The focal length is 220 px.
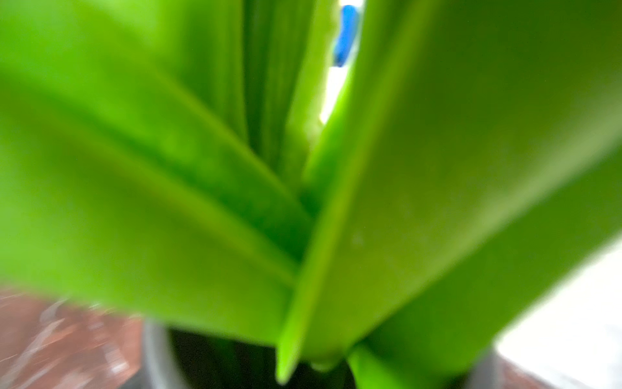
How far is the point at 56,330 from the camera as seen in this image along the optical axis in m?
0.253

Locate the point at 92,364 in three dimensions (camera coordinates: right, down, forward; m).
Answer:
(-0.217, 0.162, 0.224)

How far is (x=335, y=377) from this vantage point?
6.3 centimetres

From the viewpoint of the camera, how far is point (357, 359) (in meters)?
0.071

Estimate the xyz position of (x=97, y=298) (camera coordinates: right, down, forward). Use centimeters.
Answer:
(-4.1, 1.9, 4.4)

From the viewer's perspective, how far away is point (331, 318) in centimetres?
6.2

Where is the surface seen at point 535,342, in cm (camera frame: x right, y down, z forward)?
(26.4, 15.5, 24.7)

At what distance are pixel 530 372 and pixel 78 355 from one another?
1.565ft

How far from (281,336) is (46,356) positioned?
1.101 ft

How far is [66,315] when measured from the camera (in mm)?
269

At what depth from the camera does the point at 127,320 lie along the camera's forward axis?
0.865ft

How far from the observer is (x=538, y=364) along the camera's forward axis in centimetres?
24.4

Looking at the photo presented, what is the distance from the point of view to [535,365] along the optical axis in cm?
24.0

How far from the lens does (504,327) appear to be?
6.7cm
